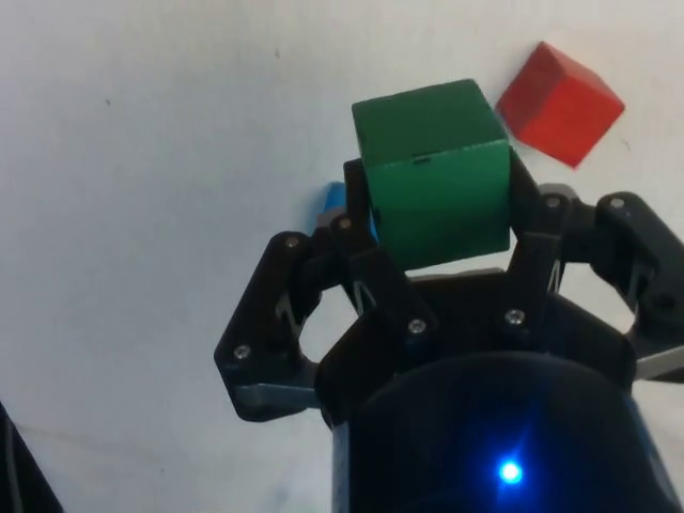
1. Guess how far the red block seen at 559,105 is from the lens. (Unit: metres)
~0.394 metres
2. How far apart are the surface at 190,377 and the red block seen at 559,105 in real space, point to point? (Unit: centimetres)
~39.0 centimetres
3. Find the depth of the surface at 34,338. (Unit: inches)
~21.6 inches
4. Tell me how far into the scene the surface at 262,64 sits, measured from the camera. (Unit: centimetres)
~41.5 centimetres
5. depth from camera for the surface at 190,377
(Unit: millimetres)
~594 millimetres
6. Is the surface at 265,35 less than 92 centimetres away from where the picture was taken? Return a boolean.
True
